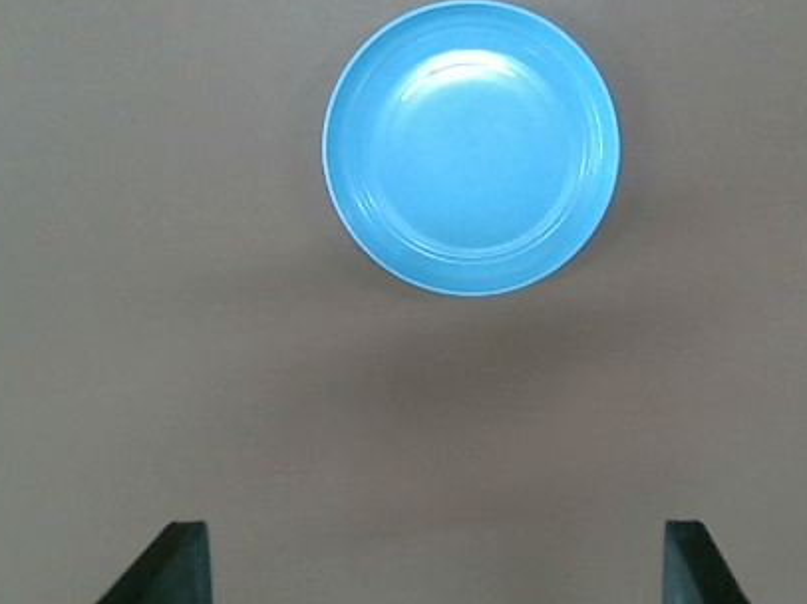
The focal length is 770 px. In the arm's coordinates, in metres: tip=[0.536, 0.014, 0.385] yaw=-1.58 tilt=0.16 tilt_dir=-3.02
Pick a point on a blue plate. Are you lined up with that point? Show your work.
Blue plate: pixel (470, 134)
Going straight down, the gripper lands at: (459, 200)
Gap right in the picture ≈ 0.009 m
Gap up in the picture ≈ 0.046 m
Picture right, in the arm's axes = (cos(yaw), sin(yaw)) = (cos(-1.58), sin(-1.58)) = (-0.009, -1.000)
Picture up, in the arm's axes = (-sin(yaw), cos(yaw)) = (1.000, -0.009)
Move = gap right × picture right + gap up × picture up = 0.009 × (-0.009, -1.000) + 0.046 × (1.000, -0.009) = (0.046, -0.009) m
New position = tip + move = (0.536, 0.014) + (0.046, -0.009) = (0.582, 0.005) m
Length of the move = √(0.046² + (-0.009)²) = 0.047 m
Lined up (within 0.02 m)? 0.047 ≥ 0.02, so no
